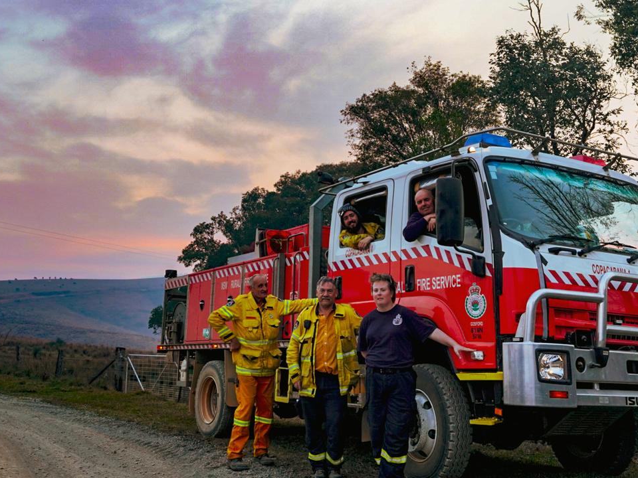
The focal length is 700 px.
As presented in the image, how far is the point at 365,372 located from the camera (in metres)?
6.63

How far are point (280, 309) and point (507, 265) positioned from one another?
10.00 feet

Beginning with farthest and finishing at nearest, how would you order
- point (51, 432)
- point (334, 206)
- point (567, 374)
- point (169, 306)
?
point (169, 306) → point (51, 432) → point (334, 206) → point (567, 374)

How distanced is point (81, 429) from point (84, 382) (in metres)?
12.7

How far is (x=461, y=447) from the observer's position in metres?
6.09

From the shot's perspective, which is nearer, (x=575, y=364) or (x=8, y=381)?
(x=575, y=364)

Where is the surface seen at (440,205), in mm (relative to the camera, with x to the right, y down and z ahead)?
(1060, -292, 6130)

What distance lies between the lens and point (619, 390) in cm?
603

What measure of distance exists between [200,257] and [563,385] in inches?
1789

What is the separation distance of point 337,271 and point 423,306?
1.64 metres

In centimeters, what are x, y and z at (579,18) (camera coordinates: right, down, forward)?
(780, -659, 2114)

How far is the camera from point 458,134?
95.1 ft

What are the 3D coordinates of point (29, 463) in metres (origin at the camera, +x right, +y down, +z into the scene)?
(-3.26, 2.53, 7.90)

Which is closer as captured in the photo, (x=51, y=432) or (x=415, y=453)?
(x=415, y=453)

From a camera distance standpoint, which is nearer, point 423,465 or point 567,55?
point 423,465

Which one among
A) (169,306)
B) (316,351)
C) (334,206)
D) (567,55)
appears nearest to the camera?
(316,351)

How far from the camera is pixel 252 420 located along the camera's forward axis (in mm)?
11582

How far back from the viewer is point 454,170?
6589 millimetres

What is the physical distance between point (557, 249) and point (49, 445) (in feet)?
22.7

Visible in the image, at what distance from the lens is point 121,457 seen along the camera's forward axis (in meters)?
8.48

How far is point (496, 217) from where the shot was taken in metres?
6.35

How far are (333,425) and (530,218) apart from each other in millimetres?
2759

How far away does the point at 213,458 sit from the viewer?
858 centimetres
